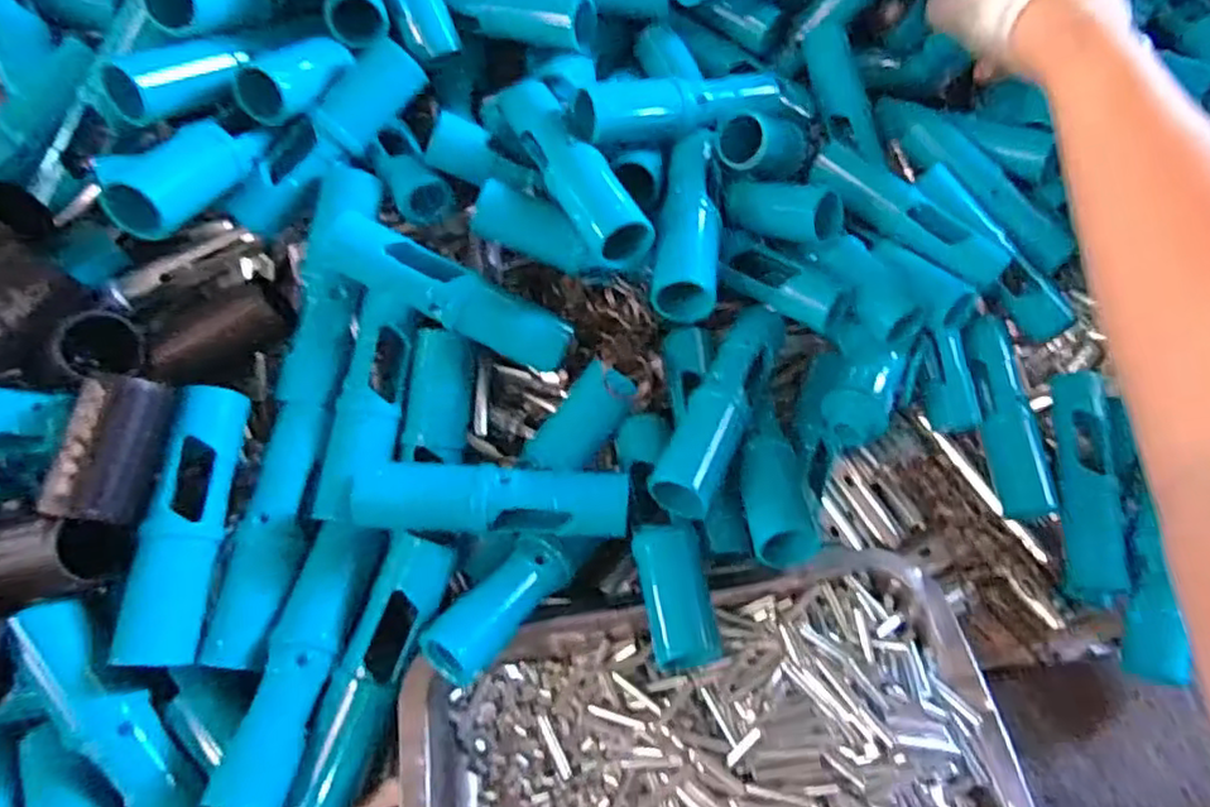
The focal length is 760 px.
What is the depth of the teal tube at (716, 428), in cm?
37.6
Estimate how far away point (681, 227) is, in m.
0.38
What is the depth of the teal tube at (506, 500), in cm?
34.0
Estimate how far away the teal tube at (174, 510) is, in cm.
33.4
